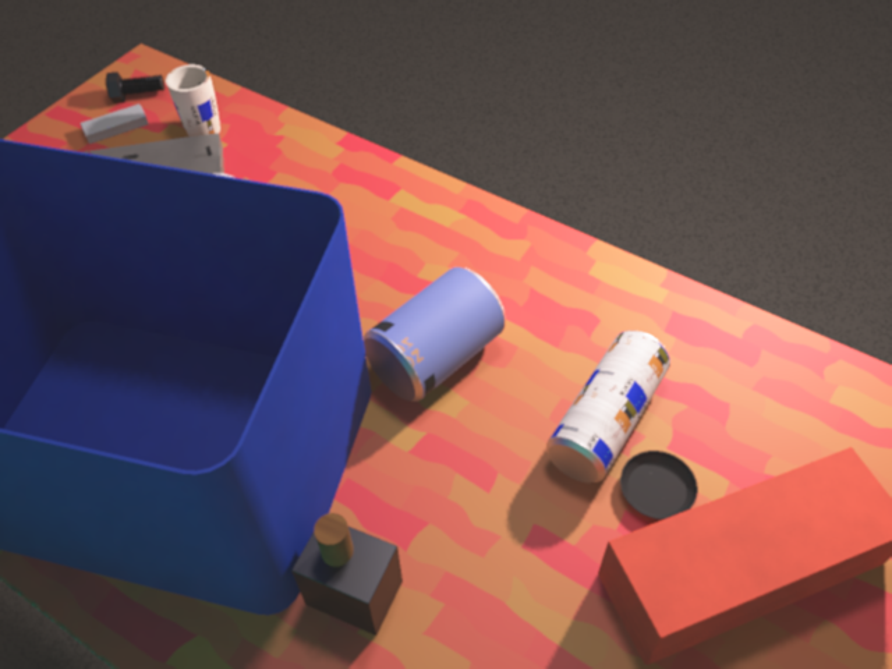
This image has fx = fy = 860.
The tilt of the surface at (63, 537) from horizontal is 90 deg.
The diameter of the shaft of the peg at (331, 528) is 0.023 meters.
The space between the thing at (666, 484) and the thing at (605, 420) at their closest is 0.010 meters.
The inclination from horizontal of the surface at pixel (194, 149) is 0 deg.
